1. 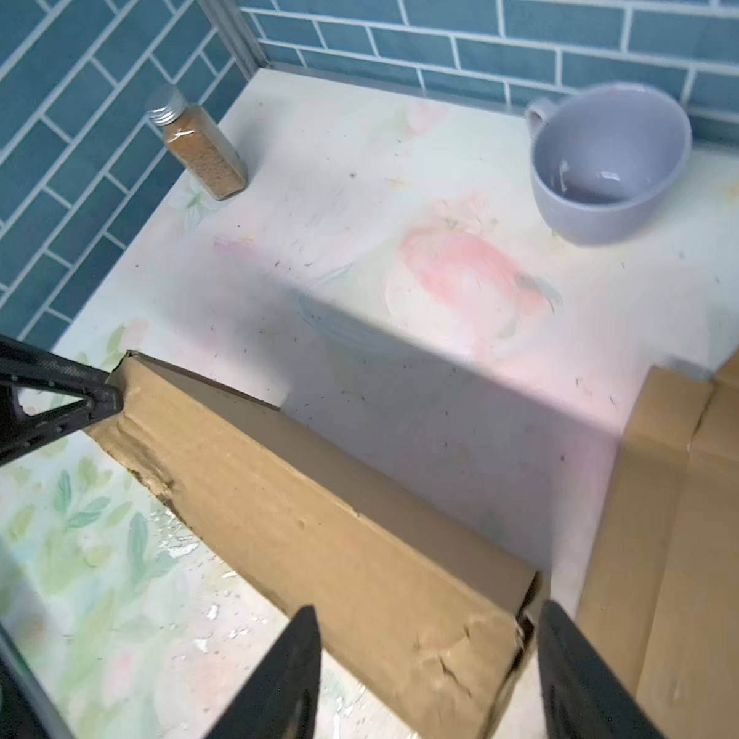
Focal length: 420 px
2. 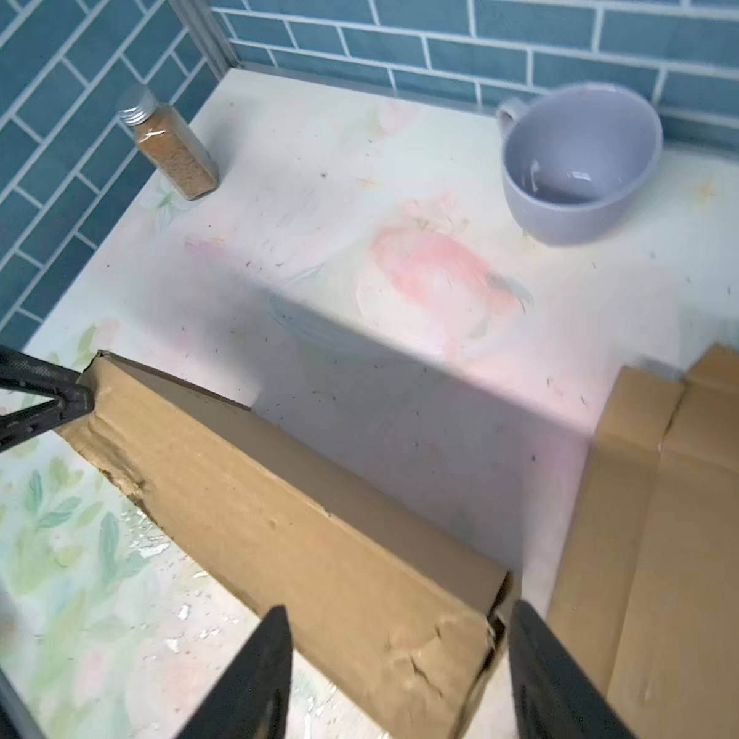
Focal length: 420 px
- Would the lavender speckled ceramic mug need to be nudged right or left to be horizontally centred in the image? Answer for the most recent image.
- left
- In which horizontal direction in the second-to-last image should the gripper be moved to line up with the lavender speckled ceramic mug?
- right
